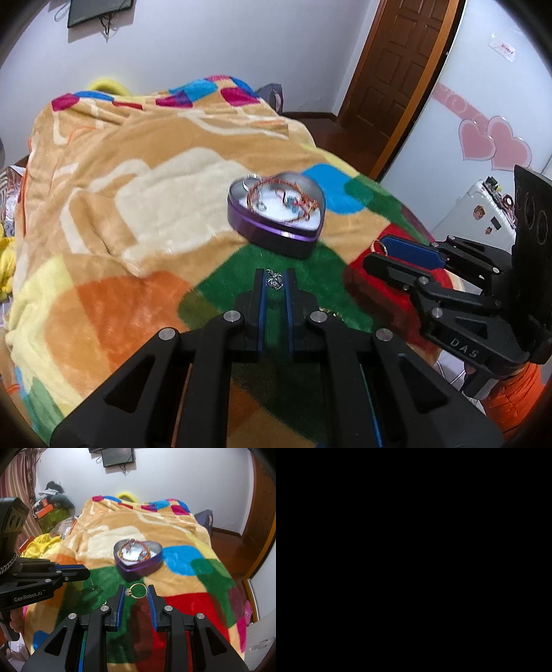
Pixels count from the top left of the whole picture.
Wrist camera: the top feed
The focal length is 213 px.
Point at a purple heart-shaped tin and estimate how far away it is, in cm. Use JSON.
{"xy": [276, 234], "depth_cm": 18.2}
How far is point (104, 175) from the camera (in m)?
0.21
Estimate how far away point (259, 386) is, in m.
0.11
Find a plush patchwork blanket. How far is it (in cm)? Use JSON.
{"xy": [138, 193], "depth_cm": 21.2}
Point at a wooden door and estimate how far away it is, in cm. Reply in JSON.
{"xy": [397, 69], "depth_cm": 120.9}
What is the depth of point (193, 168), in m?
0.26
